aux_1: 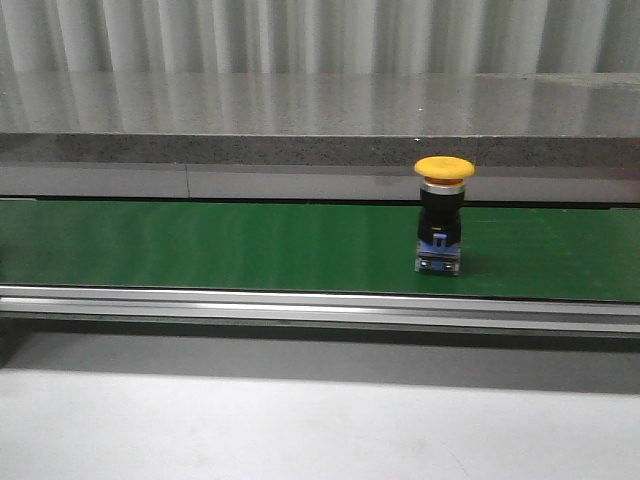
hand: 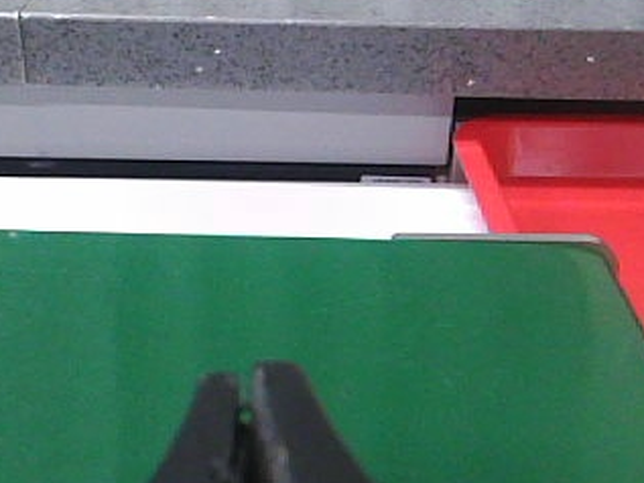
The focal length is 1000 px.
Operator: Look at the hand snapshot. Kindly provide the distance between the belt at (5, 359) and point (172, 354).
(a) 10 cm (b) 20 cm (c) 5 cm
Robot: c
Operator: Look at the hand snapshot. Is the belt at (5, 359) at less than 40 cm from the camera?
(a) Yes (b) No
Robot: a
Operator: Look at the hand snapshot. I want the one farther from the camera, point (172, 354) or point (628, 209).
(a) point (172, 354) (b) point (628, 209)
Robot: b
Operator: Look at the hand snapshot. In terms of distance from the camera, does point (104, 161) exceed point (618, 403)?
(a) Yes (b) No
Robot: a
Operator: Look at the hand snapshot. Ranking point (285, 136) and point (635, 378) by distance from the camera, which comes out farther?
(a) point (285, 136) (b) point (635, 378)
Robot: a
